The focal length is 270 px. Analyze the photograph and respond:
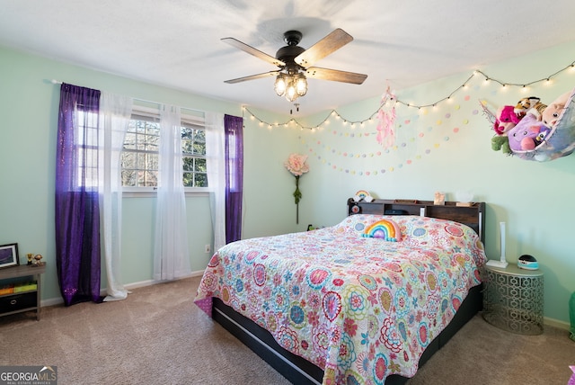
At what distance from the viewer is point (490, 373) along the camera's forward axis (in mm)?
1768

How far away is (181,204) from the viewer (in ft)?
11.6

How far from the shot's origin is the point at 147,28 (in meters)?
2.18

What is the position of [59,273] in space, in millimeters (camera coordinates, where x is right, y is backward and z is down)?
(-2346, -2756, 838)

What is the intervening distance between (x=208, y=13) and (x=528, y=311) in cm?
354

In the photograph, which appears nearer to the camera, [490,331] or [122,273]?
[490,331]

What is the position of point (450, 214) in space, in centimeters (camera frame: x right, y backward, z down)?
(184, -302, 25)

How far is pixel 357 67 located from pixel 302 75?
1.04 meters

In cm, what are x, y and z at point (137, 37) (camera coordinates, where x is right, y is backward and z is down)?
(-129, -231, -134)

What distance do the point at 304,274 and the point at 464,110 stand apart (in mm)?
2635

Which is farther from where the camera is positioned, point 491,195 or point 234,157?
point 234,157

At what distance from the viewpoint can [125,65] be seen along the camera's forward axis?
112 inches

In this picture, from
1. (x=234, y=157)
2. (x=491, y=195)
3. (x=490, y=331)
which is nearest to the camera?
(x=490, y=331)

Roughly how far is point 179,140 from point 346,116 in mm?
2471

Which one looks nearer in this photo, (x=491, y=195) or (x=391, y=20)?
(x=391, y=20)

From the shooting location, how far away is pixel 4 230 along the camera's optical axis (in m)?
2.57

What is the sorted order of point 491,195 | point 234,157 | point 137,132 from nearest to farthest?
1. point 491,195
2. point 137,132
3. point 234,157

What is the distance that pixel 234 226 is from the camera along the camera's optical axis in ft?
13.2

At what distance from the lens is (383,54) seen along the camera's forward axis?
2590mm

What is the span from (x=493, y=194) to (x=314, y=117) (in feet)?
9.32

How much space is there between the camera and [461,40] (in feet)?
7.63

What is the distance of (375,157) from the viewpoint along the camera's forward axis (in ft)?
12.4

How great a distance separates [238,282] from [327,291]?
916mm
